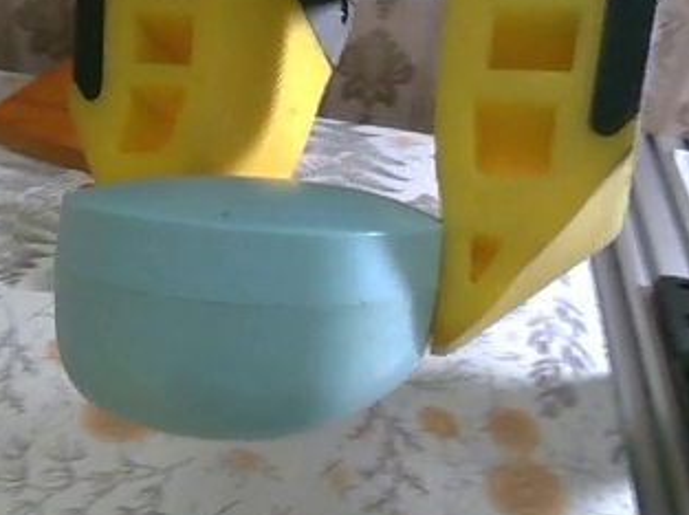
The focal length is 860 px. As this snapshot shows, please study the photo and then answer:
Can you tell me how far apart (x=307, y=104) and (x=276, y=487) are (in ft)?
0.920

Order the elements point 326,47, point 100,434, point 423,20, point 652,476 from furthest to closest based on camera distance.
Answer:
point 423,20 → point 652,476 → point 100,434 → point 326,47

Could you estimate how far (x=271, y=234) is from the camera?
0.278ft

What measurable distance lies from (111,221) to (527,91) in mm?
56

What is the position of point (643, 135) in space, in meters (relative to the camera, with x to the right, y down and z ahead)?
(0.243, -0.099, 0.740)

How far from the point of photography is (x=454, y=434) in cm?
44.3

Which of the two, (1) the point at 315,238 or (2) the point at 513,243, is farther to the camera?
(2) the point at 513,243

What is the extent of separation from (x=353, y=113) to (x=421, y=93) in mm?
60

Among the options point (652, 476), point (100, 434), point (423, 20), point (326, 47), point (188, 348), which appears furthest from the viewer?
point (423, 20)

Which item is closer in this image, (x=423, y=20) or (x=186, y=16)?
(x=186, y=16)

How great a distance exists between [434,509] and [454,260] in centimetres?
31.2

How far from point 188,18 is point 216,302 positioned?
0.058 m

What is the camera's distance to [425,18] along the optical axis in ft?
2.301

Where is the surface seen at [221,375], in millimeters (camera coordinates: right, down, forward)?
(-13, 12, 87)

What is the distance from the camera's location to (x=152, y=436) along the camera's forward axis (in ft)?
1.351

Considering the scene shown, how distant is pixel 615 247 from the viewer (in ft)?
1.977

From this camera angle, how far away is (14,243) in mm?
519

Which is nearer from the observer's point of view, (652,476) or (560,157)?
(560,157)

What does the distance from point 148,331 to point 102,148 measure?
53 millimetres

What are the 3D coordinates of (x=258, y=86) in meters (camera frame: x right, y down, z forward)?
(-0.014, -0.027, 0.135)

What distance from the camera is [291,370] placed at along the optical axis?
0.293ft

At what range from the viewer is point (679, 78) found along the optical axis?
0.712 metres

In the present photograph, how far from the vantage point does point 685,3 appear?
68.0cm
